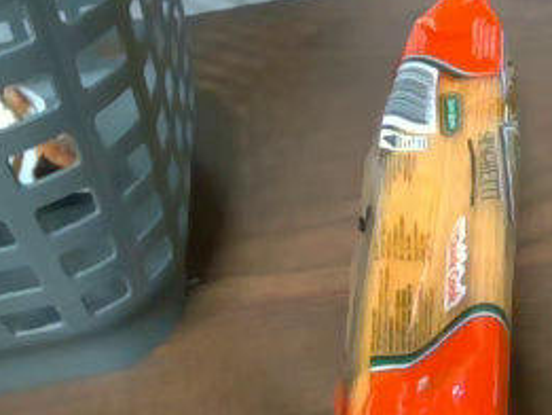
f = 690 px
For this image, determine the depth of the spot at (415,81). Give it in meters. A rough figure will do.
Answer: 0.34
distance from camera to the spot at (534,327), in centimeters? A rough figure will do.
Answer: 28
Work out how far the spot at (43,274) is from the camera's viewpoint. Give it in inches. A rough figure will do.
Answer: 10
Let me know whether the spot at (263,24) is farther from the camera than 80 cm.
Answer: no
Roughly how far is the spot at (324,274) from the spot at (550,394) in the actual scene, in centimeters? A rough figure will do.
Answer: 12
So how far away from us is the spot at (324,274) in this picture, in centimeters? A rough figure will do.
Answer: 33
